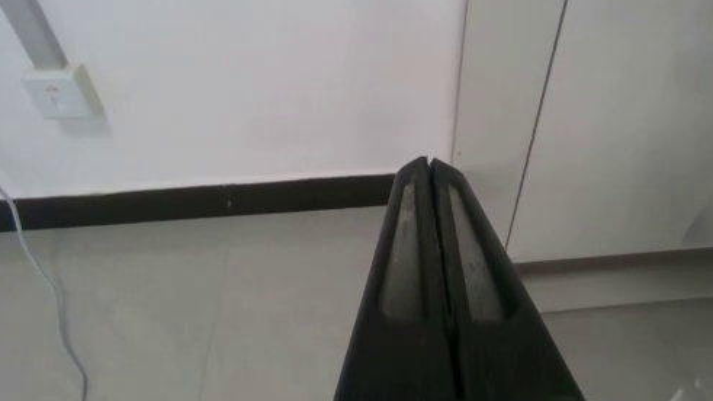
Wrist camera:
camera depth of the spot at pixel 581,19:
34.4 cm.
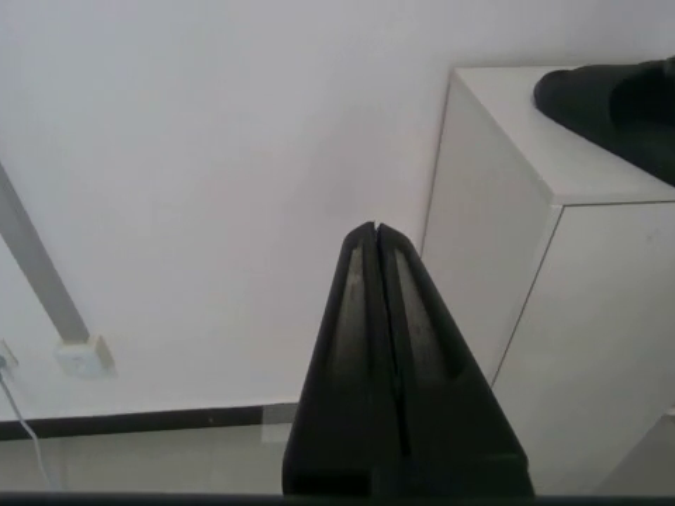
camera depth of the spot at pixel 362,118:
52.0 cm.
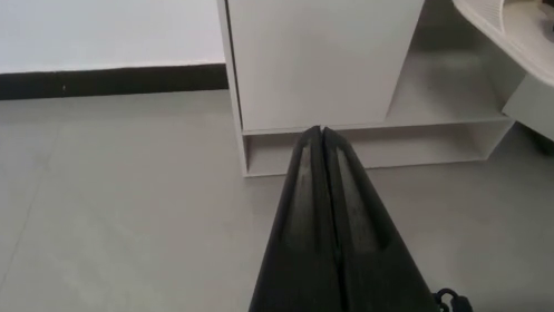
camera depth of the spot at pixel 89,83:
71.3 cm.
